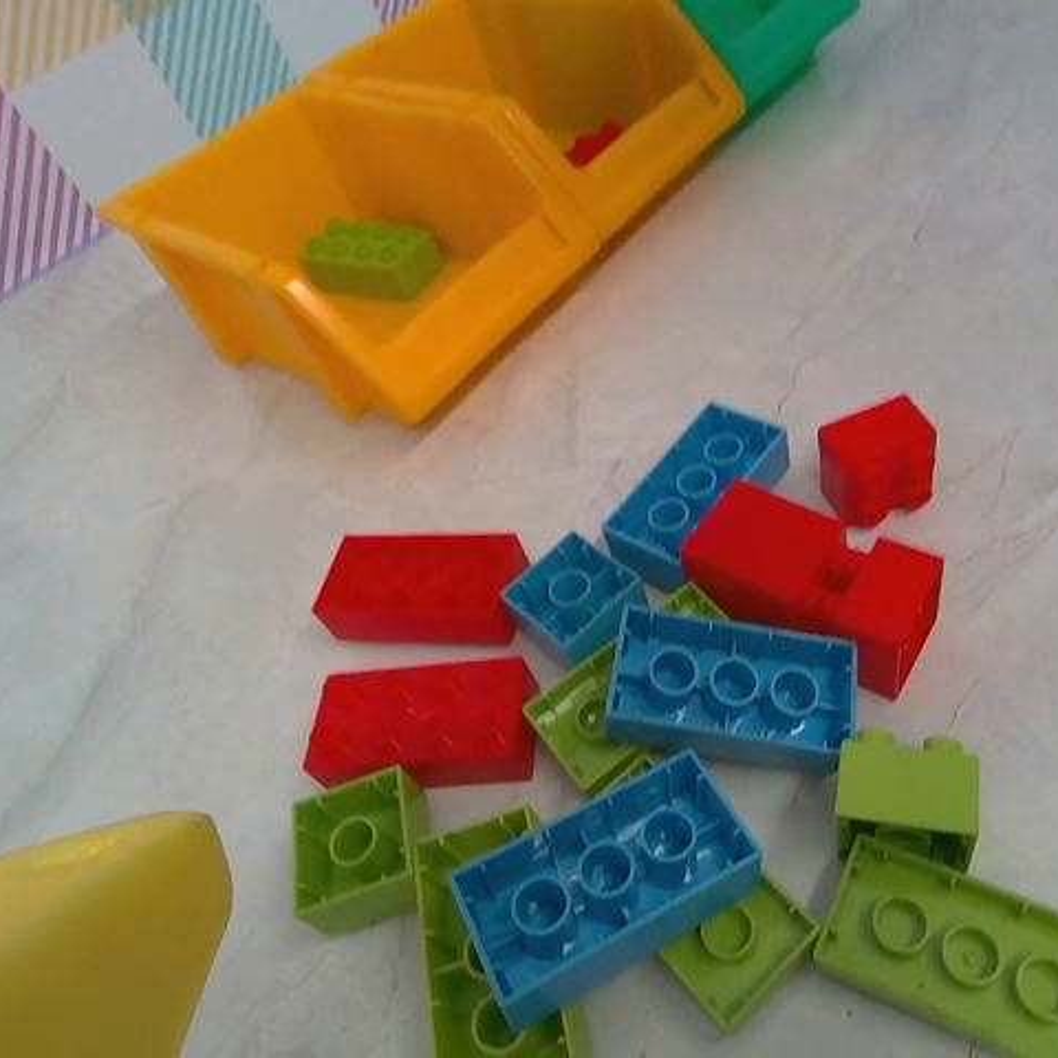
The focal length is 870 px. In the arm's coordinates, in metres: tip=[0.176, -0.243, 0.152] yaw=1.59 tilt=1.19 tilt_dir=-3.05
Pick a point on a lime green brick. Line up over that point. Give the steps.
Lime green brick: at (907, 794)
Spot straight below the gripper: below the picture
Error right in the picture ≈ 0.040 m
Error up in the picture ≈ 0.050 m
Picture right, in the arm's axes = (cos(yaw), sin(yaw)) = (cos(1.59), sin(1.59)) = (-0.019, 1.000)
Picture up, in the arm's axes = (-sin(yaw), cos(yaw)) = (-1.000, -0.019)
Move = error right * picture right + error up * picture up = 0.040 * (-0.019, 1.000) + 0.050 * (-1.000, -0.019) = (-0.051, 0.039) m
Goal = tip + move = (0.176, -0.243) + (-0.051, 0.039) = (0.125, -0.204) m
Distance to move = sqrt((-0.051)^2 + 0.039^2) = 0.064 m
Lined up already (within 0.02 m)? 0.064 >= 0.02, so no
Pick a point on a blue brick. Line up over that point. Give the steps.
Blue brick: at (602, 887)
Spot straight below the gripper: below the picture
Error right in the picture ≈ -0.031 m
Error up in the picture ≈ 0.036 m
Picture right, in the arm's axes = (cos(yaw), sin(yaw)) = (cos(1.59), sin(1.59)) = (-0.019, 1.000)
Picture up, in the arm's axes = (-sin(yaw), cos(yaw)) = (-1.000, -0.019)
Move = error right * picture right + error up * picture up = -0.031 * (-0.019, 1.000) + 0.036 * (-1.000, -0.019) = (-0.035, -0.032) m
Goal = tip + move = (0.176, -0.243) + (-0.035, -0.032) = (0.141, -0.275) m
Distance to move = sqrt((-0.035)^2 + (-0.032)^2) = 0.047 m
Lined up already (within 0.02 m)? 0.047 >= 0.02, so no
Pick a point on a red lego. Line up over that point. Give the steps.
Red lego: at (395, 589)
Spot straight below the gripper: below the picture
Error right in the picture ≈ -0.104 m
Error up in the picture ≈ 0.137 m
Picture right, in the arm's axes = (cos(yaw), sin(yaw)) = (cos(1.59), sin(1.59)) = (-0.019, 1.000)
Picture up, in the arm's axes = (-sin(yaw), cos(yaw)) = (-1.000, -0.019)
Move = error right * picture right + error up * picture up = -0.104 * (-0.019, 1.000) + 0.137 * (-1.000, -0.019) = (-0.135, -0.107) m
Goal = tip + move = (0.176, -0.243) + (-0.135, -0.107) = (0.041, -0.350) m
Distance to move = sqrt((-0.135)^2 + (-0.107)^2) = 0.172 m
Lined up already (within 0.02 m)? 0.172 >= 0.02, so no
